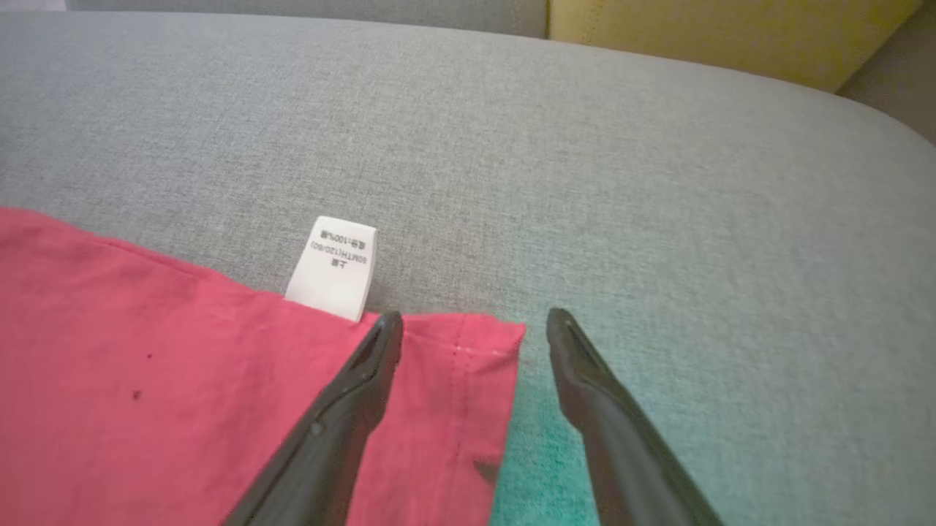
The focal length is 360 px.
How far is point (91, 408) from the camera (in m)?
0.11
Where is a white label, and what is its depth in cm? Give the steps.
Location: (332, 267)
Endpoints: (321, 310), (351, 221)
Span in pixels = sqrt((351 - 321)**2 + (310 - 221)**2) = 94 px
Physical span ~ 3.2 cm
Distance = focal length * physical span / span in pixels = 360 * 3.2 / 94 = 12.3 cm
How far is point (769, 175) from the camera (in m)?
0.18
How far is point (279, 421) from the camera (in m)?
0.11
